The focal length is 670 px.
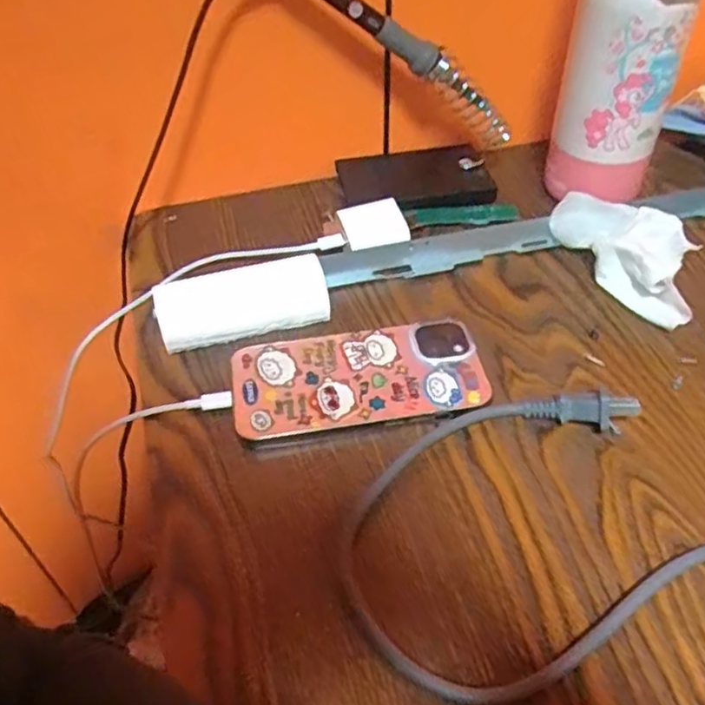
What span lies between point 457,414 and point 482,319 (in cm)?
7.8

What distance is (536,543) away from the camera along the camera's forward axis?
1.064 ft

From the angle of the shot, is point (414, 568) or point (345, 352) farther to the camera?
point (345, 352)

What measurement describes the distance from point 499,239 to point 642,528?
0.219 meters

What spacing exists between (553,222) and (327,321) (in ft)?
0.563

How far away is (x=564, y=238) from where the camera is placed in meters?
0.466

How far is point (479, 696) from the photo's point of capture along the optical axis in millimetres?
274

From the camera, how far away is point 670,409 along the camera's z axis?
37.5 cm

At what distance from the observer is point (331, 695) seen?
277 millimetres

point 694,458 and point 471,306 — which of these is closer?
point 694,458

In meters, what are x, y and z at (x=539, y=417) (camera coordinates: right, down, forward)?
(0.102, 0.035, 0.368)

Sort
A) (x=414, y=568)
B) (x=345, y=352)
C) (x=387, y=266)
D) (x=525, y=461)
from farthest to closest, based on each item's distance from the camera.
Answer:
(x=387, y=266) → (x=345, y=352) → (x=525, y=461) → (x=414, y=568)

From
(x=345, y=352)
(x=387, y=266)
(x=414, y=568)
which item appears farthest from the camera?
(x=387, y=266)

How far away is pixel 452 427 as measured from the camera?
36.6 cm

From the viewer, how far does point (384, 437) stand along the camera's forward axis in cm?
36.6

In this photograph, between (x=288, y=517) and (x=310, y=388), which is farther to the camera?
(x=310, y=388)

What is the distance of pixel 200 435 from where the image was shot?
1.219 ft

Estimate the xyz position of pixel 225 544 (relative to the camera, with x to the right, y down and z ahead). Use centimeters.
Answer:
(-6.2, 9.3, 32.6)

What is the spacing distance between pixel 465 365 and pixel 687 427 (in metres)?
0.125

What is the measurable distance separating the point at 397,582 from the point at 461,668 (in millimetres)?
46

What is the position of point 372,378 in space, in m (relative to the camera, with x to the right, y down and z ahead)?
(0.011, 0.015, 0.383)

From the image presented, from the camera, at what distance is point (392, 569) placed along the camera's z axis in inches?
12.30

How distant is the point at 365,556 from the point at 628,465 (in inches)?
5.80
